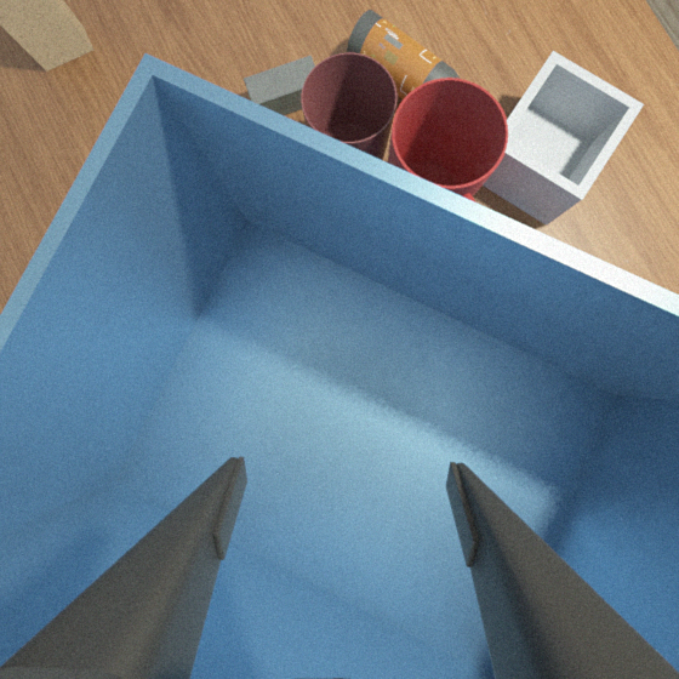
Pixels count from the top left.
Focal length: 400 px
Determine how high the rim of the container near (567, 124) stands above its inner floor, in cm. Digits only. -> 5.0
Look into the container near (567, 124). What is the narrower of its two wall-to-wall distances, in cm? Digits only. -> 7.2
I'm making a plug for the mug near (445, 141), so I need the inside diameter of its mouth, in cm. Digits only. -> 8.0
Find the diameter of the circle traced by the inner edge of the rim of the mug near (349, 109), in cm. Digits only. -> 7.2
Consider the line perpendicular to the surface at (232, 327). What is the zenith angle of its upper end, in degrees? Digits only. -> 0
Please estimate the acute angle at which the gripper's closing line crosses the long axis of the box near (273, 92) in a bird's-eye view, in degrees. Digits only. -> 21
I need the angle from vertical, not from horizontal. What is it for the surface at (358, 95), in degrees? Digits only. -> 2
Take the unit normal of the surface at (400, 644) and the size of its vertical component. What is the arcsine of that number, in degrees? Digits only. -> 0
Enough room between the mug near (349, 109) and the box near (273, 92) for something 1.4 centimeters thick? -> yes
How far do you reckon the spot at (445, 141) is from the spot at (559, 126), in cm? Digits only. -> 12.8
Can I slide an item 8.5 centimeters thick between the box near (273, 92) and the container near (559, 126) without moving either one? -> yes
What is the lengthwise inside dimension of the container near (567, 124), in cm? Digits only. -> 8.3
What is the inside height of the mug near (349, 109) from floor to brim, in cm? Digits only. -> 8.2
